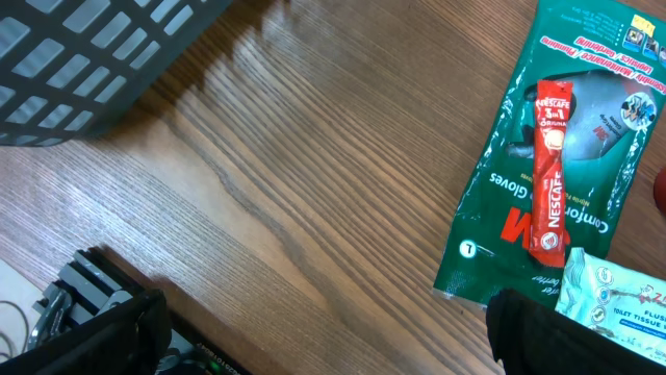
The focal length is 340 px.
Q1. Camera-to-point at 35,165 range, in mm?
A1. 299 mm

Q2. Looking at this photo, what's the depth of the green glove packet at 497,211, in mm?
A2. 283 mm

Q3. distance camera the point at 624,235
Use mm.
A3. 298 mm

